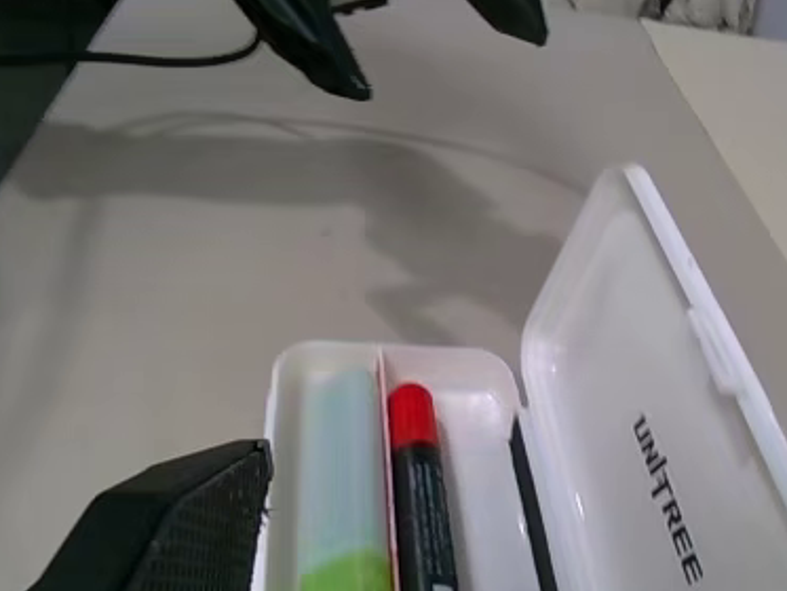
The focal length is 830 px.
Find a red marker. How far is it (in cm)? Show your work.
Pixel: (425, 556)
Edges: (400, 567), (454, 559)
Size in the image = √((454 - 400)² + (567 - 559)²) = 55 px
True size ≈ 1.5 cm
Distance from the camera = focal length × true size / size in the image = 830 × 1.5 / 55 = 22.6 cm
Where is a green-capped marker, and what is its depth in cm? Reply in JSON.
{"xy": [347, 560], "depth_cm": 22.6}
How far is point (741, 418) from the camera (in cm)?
18.9
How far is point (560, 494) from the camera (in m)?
0.262
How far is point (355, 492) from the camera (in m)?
0.243
